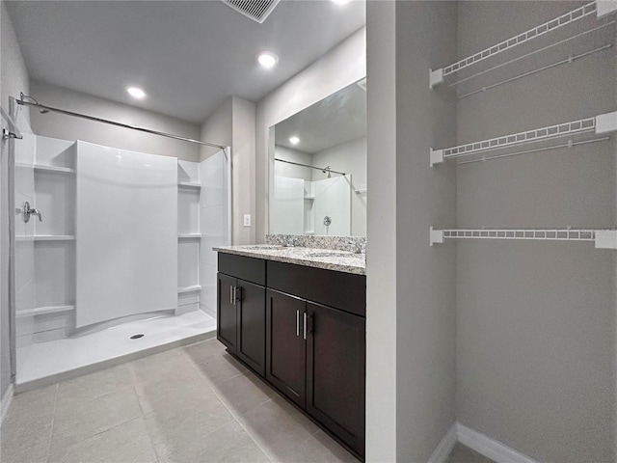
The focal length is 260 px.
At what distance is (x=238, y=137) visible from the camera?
2652 millimetres

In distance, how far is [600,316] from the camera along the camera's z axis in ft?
3.01

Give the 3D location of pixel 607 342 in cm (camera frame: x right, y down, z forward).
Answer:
(102, 38, 90)

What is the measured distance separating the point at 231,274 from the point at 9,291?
1.35 meters

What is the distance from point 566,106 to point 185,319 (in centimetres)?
330

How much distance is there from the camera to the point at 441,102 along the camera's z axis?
1144 mm

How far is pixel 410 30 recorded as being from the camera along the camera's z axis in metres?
0.95

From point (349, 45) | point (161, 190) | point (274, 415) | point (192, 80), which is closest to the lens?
point (274, 415)

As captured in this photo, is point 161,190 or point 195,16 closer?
point 195,16

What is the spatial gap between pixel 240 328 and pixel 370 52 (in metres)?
1.75

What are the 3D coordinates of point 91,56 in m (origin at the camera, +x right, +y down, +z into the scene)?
(-1.69, -1.36, 2.06)

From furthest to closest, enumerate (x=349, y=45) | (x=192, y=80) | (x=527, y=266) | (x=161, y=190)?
(x=161, y=190)
(x=192, y=80)
(x=349, y=45)
(x=527, y=266)

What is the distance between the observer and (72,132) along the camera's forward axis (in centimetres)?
260

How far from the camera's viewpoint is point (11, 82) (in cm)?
175

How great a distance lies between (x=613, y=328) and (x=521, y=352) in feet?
1.00

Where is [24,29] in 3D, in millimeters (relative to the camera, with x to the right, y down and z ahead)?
(-1909, -1358, 1777)

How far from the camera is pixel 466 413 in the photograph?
1.25 meters

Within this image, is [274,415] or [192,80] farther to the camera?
[192,80]

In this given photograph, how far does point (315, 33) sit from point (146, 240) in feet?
8.36

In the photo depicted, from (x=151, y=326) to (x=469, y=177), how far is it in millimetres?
3007

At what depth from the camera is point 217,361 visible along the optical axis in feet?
6.73

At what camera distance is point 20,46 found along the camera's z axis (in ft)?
6.32
